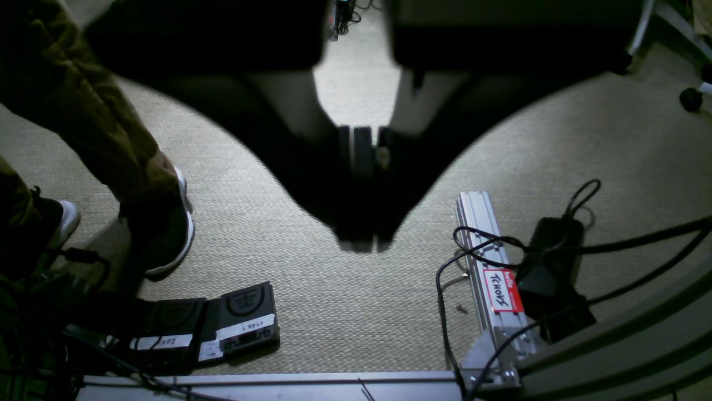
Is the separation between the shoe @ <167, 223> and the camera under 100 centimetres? yes
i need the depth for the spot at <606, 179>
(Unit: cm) 73.3 centimetres, roughly.
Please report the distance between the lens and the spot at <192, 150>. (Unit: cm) Approximately 81.3 centimetres.
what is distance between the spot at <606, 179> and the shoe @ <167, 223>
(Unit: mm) Roughly 1002 millimetres.
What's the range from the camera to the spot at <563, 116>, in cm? About 88.1 centimetres.
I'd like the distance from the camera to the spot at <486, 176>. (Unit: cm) Around 73.8 centimetres.
